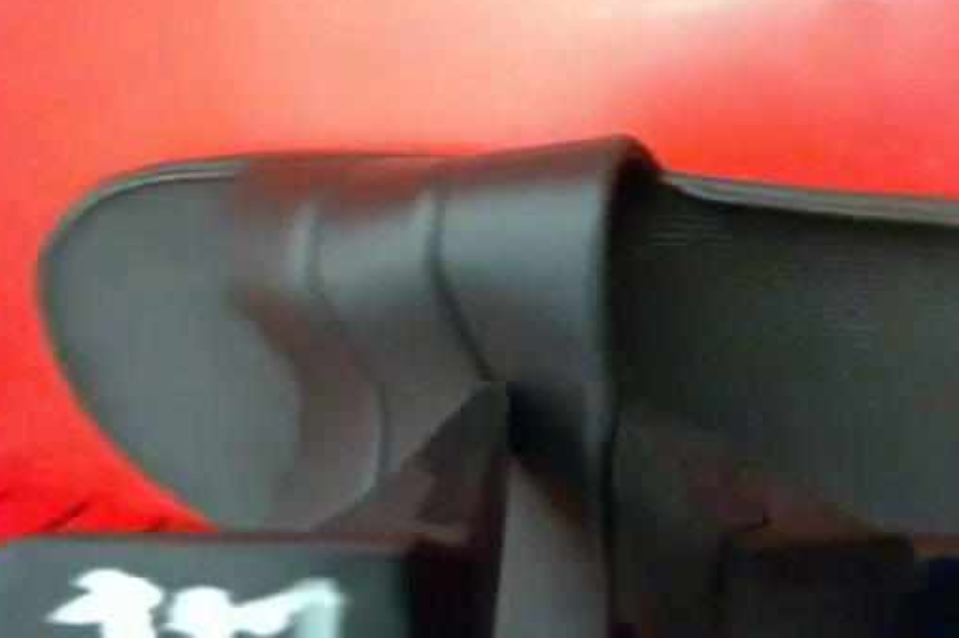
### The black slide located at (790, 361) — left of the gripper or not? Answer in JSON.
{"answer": false}

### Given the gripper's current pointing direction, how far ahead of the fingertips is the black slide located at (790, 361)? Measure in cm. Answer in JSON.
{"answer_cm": 1.0}

